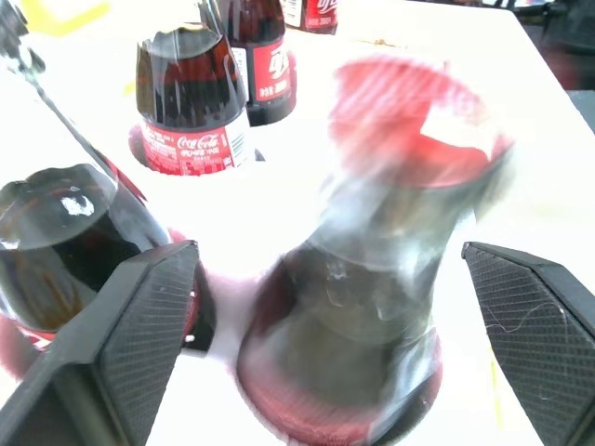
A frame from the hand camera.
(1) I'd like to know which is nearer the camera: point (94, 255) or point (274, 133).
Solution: point (94, 255)
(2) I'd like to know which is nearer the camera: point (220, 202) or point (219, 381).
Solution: point (219, 381)
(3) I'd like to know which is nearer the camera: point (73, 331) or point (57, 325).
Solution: point (73, 331)
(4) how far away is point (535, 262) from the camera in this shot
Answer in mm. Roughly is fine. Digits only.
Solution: 78
